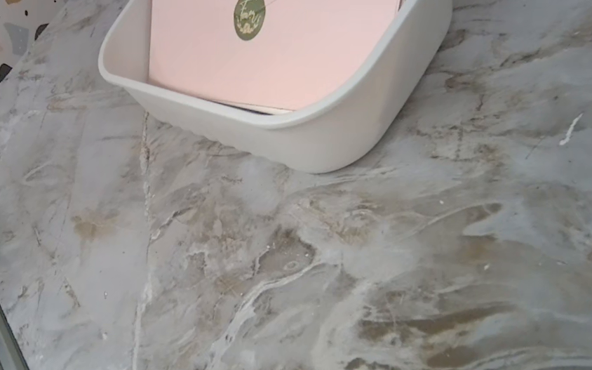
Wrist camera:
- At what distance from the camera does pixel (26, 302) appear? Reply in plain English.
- Pixel (26, 302) has a depth from the camera of 35.2 cm.
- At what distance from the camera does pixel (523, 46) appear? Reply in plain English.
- Pixel (523, 46) has a depth from the camera of 30.0 cm.
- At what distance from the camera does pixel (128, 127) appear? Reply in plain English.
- Pixel (128, 127) has a depth from the camera of 41.9 cm.
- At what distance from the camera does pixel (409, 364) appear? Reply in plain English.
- Pixel (409, 364) has a depth from the camera of 22.4 cm.
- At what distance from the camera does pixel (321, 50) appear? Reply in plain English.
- Pixel (321, 50) has a depth from the camera of 30.6 cm.
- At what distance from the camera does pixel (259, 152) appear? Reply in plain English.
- Pixel (259, 152) has a depth from the camera of 32.1 cm.
